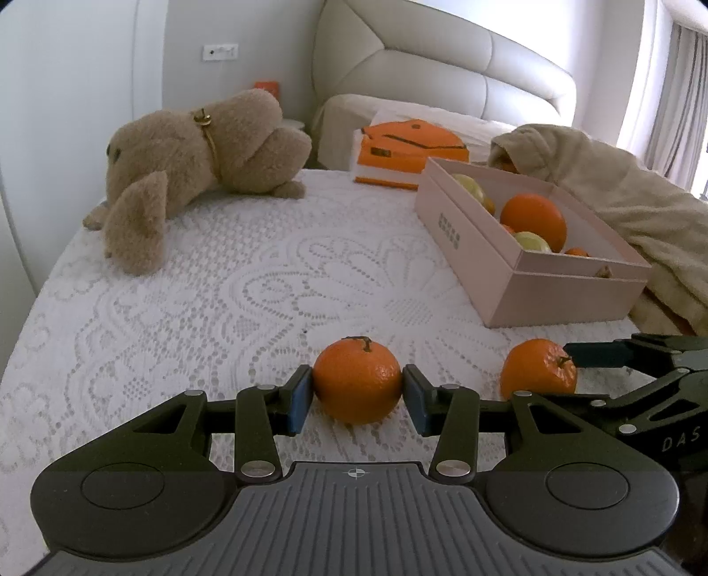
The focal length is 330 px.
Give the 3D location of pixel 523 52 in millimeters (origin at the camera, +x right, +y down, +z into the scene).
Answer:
(997, -1425, 1377)

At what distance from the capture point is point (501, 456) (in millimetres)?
147

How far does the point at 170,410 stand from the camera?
77 millimetres

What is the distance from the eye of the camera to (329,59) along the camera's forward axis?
1190 mm

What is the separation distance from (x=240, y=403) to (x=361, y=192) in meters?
0.34

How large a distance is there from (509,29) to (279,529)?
2.28m

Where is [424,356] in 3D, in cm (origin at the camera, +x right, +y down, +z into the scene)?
(4.3, 3.9, 20.0)

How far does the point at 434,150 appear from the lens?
400mm

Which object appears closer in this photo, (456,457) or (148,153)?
(456,457)

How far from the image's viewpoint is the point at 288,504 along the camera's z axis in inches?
2.02

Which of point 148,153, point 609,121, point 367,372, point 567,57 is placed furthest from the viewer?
point 609,121

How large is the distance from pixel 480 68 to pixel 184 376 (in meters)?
1.93

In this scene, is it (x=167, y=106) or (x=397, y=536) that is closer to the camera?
(x=397, y=536)

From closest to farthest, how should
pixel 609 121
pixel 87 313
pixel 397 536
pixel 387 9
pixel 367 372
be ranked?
pixel 397 536
pixel 367 372
pixel 87 313
pixel 387 9
pixel 609 121

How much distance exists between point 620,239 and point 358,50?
1403mm

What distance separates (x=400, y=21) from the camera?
45.07 inches

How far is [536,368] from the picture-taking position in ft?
0.51

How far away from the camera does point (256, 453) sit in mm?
65

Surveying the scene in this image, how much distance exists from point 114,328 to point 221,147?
0.19 m

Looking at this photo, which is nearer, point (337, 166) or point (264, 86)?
point (337, 166)

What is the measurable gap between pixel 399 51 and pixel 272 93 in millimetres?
640

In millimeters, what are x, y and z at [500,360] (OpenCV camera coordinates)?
(98, 45, 205)

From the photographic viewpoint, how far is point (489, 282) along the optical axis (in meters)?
0.23
